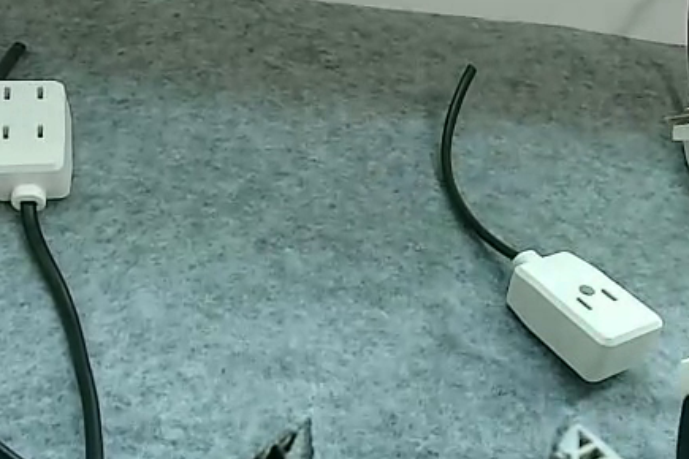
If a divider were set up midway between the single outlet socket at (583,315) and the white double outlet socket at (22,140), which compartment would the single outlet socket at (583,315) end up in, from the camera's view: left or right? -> right
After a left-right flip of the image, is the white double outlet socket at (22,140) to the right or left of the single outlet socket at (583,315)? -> right
